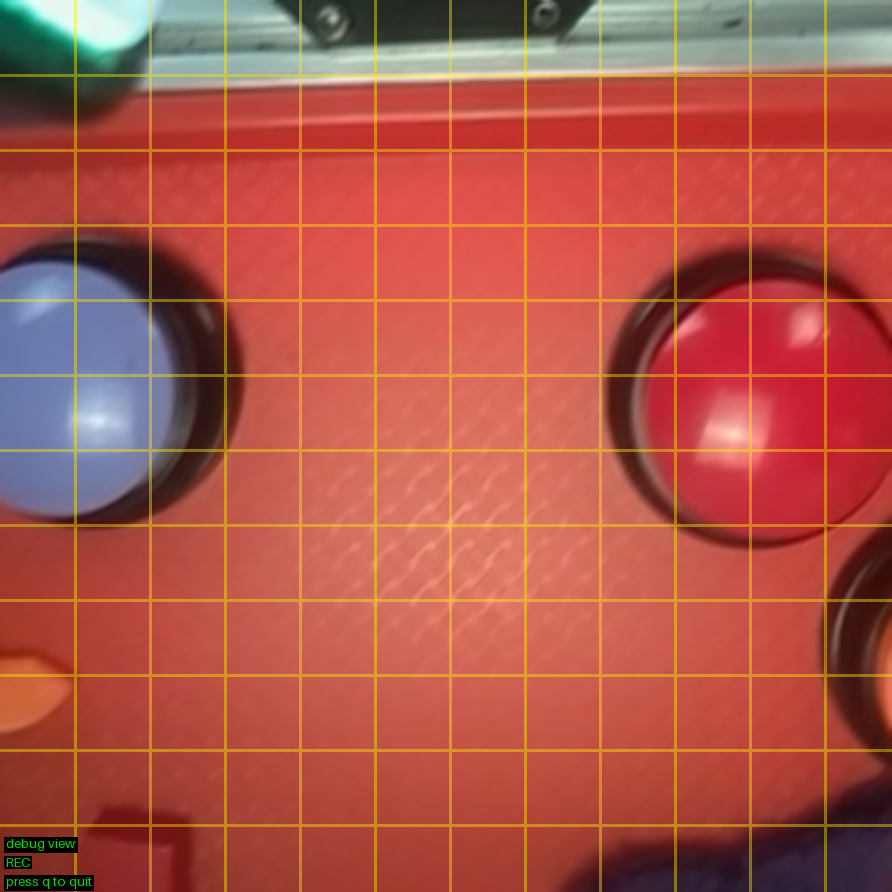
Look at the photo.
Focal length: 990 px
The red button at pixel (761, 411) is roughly 7.8 centimeters across.
